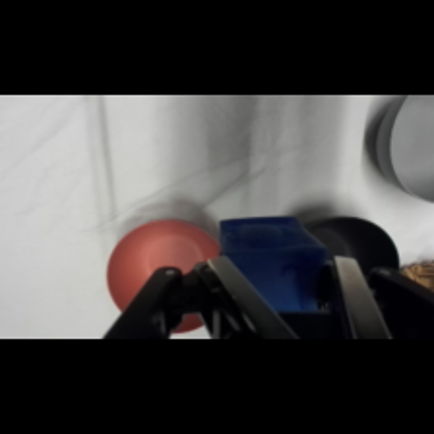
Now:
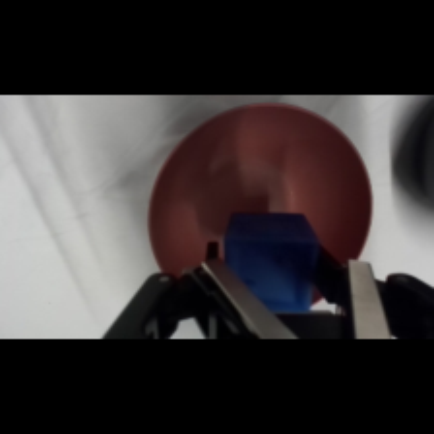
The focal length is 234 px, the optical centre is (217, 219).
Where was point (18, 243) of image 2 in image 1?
[31, 249]
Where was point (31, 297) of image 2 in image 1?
[28, 283]
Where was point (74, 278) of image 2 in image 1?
[58, 278]
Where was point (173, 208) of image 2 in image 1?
[128, 254]
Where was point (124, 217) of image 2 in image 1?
[100, 250]
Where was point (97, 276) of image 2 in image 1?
[73, 280]
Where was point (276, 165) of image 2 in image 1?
[197, 242]
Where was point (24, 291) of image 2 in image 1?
[25, 279]
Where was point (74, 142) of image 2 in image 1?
[82, 202]
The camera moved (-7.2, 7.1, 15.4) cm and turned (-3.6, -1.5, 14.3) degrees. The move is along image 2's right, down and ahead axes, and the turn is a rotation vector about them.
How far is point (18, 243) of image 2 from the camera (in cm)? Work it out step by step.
Match in image 1: (31, 249)
Lens distortion: small
Corrected for the turn = (31, 249) rotated by (3.6, 1.5, -14.3) degrees = (54, 277)
Disparity in x = 54 - 18 = 36 px
Pixels from centre = 54 - 217 = -163 px
Depth = (focal length * move right - pixels from centre * move ahead) / disparity = (234 * (-7.2) - (-163) * 15.4) / 36 = (-1684.8 - (-2510.2)) / 36 = 825.4 / 36 = 22.9 cm
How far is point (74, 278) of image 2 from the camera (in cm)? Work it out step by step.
Match in image 1: (58, 278)
Lens distortion: small
Corrected for the turn = (58, 278) rotated by (3.6, 1.5, -14.3) degrees = (86, 297)
Disparity in y = 297 - 278 = 19 px
Pixels from centre = 297 - 219 = 78 px
Depth = (focal length * move down - pixels from centre * move ahead) / disparity = (234 * 7.1 - 78 * 15.4) / 19 = (1661.4 - 1201.2) / 19 = 460.2 / 19 = 24.2 cm
